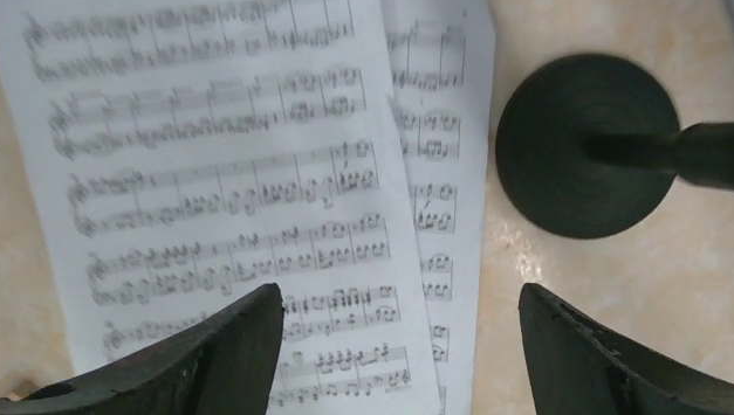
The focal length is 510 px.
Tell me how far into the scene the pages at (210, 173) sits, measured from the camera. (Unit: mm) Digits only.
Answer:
300
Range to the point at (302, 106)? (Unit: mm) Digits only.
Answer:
294
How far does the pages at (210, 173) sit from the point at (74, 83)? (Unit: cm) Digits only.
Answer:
8.7
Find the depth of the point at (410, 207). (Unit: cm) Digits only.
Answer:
30.0
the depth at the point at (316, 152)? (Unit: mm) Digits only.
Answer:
297
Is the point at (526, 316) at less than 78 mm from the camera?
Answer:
no
